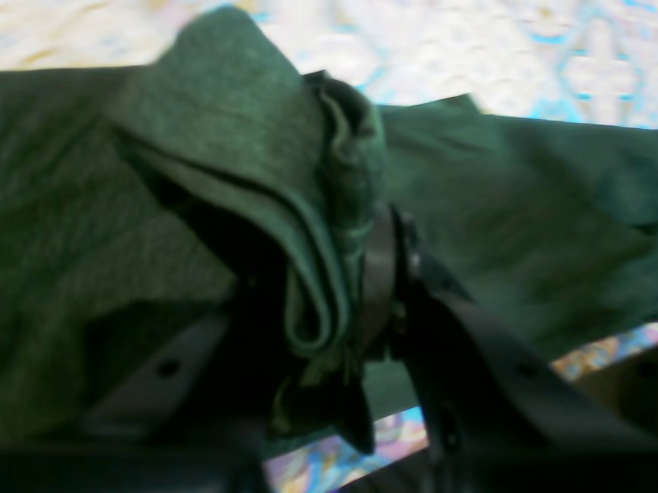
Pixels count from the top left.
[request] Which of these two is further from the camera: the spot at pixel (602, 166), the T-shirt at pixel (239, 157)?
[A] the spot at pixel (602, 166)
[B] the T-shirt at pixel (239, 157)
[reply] [A]
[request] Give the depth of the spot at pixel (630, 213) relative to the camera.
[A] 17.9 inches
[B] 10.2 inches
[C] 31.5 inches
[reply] [B]
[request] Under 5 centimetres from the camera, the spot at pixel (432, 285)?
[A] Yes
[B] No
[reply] [B]
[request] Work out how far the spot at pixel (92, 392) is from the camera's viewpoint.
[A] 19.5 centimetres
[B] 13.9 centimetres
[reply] [B]
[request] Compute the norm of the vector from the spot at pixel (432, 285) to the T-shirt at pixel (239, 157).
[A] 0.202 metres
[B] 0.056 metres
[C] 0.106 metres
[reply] [B]
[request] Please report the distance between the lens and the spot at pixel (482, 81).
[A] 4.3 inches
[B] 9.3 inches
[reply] [B]
